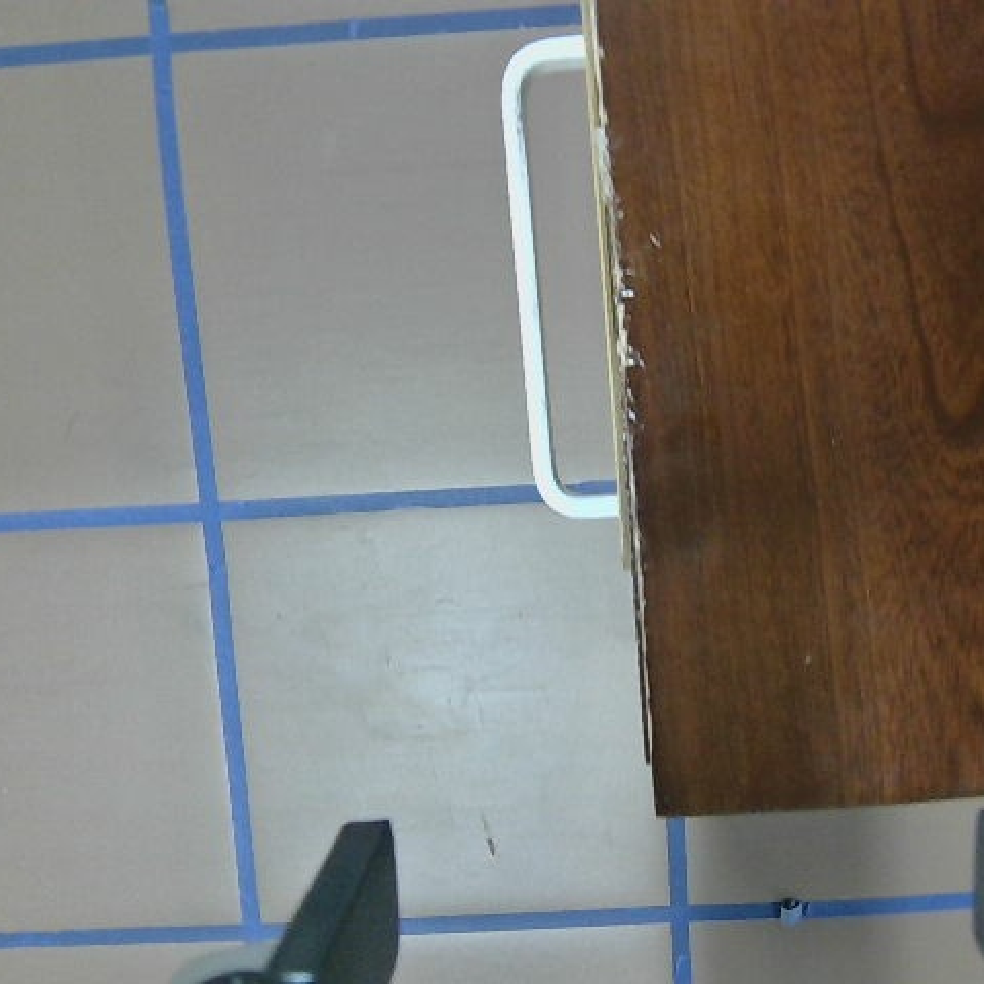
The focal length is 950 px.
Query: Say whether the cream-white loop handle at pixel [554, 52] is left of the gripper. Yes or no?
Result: Yes.
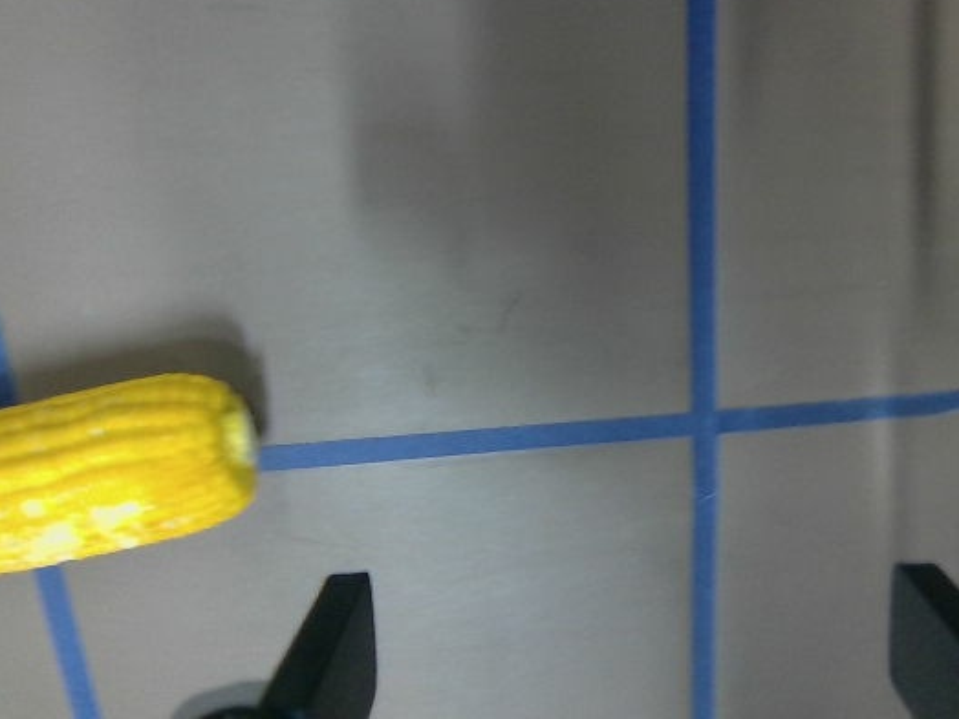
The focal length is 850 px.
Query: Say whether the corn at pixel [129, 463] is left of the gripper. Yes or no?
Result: Yes.
